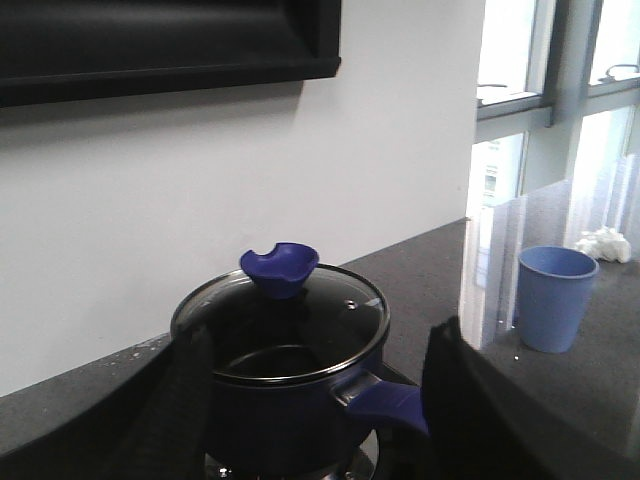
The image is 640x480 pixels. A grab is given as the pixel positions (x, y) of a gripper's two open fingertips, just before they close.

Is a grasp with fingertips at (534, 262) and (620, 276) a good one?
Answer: No

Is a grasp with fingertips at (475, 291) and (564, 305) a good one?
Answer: No

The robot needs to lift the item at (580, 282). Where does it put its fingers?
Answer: [[511, 273], [600, 287]]

